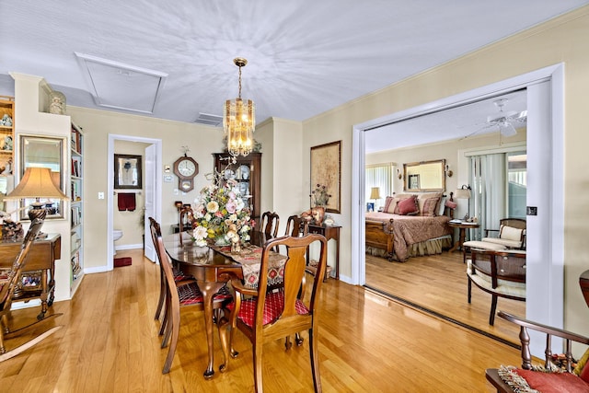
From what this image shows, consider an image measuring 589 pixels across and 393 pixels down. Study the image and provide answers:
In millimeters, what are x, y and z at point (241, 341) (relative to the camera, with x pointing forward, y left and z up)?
(2359, 461, -1268)

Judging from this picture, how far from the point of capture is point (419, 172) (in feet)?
22.3

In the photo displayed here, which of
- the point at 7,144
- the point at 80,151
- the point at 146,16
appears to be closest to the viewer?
the point at 146,16

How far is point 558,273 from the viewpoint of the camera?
6.52 feet

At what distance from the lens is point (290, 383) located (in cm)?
182

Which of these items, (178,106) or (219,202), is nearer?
(219,202)

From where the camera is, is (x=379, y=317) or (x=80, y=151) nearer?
(x=379, y=317)

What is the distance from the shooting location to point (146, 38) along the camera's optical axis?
7.47 feet

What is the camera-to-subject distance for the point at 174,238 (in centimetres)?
295

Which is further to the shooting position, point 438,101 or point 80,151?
point 80,151

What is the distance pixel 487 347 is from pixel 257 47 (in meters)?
3.22

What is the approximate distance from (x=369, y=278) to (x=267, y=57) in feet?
10.5

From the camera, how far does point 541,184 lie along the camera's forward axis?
2.11m

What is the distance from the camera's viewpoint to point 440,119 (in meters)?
4.59

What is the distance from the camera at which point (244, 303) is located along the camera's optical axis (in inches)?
76.2

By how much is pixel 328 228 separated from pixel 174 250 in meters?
2.21

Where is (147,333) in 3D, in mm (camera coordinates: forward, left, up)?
(2443, 1326, -1238)

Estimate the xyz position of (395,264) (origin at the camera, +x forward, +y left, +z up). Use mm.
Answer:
(4770, -1777, -1201)

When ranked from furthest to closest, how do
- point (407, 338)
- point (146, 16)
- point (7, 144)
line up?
1. point (7, 144)
2. point (407, 338)
3. point (146, 16)

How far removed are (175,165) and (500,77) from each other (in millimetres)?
4618

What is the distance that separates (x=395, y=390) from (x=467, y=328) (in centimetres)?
125

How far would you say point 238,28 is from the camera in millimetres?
2158

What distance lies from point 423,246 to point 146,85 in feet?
17.6
